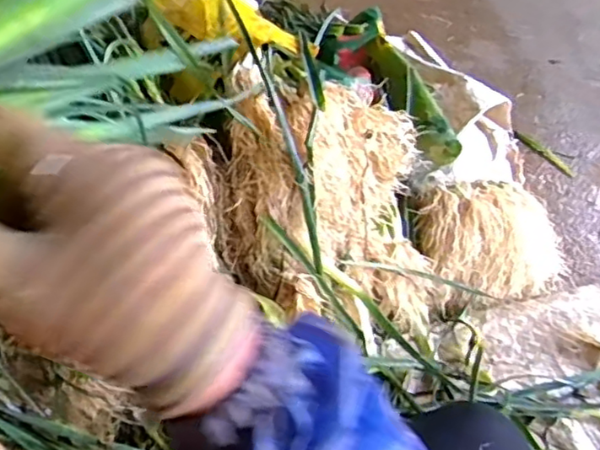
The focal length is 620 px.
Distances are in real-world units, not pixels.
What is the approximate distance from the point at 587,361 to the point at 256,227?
1.894 ft

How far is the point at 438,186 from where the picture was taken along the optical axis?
3.318 feet

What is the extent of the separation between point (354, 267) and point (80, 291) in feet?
2.164

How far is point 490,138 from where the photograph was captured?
3.596 ft

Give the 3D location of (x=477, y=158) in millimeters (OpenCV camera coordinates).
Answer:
(299, -113, 1053)

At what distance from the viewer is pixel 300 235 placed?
2.527ft

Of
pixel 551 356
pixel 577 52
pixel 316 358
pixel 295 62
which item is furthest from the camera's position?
pixel 577 52

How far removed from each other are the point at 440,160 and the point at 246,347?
82.7 cm

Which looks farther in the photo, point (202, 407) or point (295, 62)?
point (295, 62)

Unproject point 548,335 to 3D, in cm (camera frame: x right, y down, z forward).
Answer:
(39.3, 17.6, 98.6)

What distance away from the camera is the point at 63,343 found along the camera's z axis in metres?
0.218

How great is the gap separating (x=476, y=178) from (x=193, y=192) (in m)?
0.522

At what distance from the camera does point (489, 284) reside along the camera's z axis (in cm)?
100.7

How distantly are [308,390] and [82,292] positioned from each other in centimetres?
10.2

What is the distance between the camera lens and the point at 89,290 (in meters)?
0.216

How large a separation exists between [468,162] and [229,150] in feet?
1.539

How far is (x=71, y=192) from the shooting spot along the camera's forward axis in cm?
21.6

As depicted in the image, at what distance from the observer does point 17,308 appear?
0.211 metres

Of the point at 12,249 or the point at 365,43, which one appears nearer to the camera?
the point at 12,249

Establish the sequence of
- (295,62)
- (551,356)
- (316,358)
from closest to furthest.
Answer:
(316,358) < (295,62) < (551,356)

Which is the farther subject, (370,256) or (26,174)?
(370,256)

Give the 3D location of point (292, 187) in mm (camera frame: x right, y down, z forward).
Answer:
(-9, -44, 732)

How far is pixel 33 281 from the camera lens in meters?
0.212
